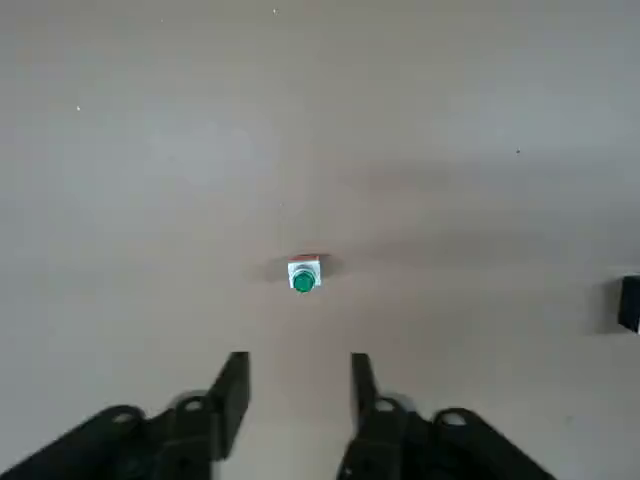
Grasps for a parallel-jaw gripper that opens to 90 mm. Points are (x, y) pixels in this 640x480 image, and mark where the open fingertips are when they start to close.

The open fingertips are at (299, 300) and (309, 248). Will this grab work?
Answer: Yes

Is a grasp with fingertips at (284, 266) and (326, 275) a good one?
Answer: Yes

